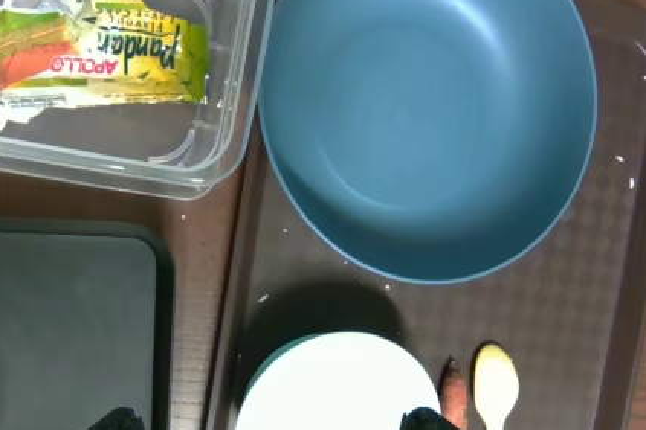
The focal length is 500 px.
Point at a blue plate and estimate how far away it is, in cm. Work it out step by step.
Position in the image: (429, 99)
Edge pixels: (264, 133), (593, 133)
Size in the image = 593 - 264 = 329 px
Real size ≈ 19.2 cm
Distance from the camera = focal length × real size / size in the image = 500 × 19.2 / 329 = 29.2 cm
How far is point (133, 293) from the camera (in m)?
0.288
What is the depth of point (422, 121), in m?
0.316
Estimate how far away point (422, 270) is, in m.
0.281
